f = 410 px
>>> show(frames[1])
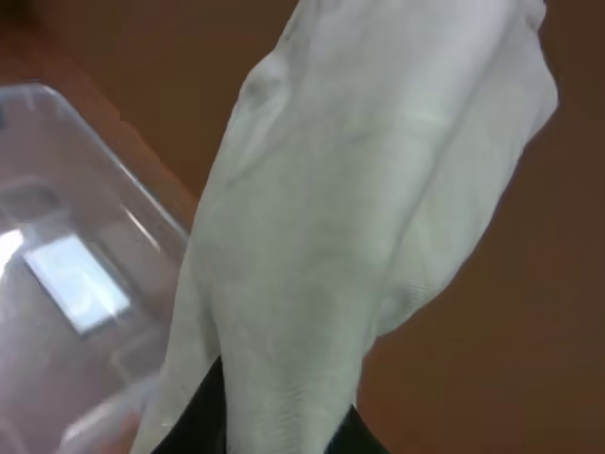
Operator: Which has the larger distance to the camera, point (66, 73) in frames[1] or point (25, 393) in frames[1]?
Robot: point (66, 73) in frames[1]
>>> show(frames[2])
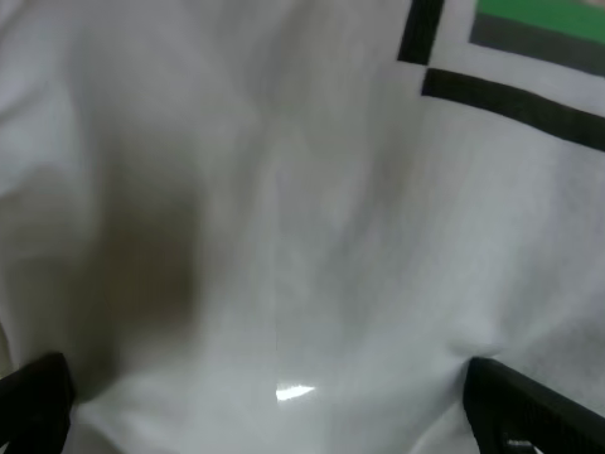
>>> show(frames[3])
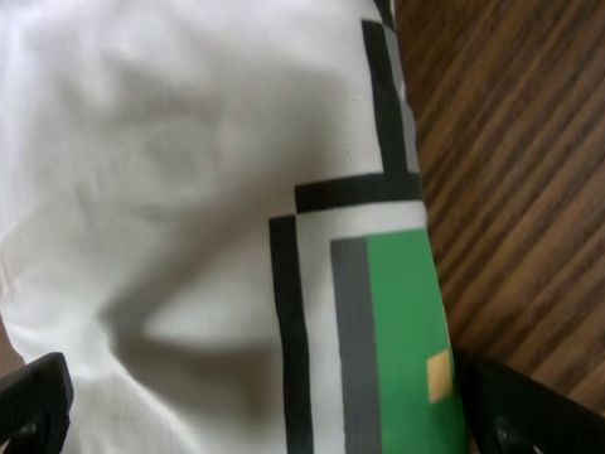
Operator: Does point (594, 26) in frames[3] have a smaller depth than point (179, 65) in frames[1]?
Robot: Yes.
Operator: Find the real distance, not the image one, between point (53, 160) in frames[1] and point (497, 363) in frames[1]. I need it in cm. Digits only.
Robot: 56.9
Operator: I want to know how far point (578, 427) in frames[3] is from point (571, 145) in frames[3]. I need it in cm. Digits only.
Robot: 5.7
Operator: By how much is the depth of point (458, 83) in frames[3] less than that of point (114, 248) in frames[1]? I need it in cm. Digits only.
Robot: 38.8
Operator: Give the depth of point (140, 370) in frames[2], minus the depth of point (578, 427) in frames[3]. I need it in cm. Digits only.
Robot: 2.4
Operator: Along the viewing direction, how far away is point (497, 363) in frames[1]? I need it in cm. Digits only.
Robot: 43.3
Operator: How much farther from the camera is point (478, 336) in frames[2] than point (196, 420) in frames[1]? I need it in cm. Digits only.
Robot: 3.1
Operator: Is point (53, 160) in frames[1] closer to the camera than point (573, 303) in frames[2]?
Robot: No.
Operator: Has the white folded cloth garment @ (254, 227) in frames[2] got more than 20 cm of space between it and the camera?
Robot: No.
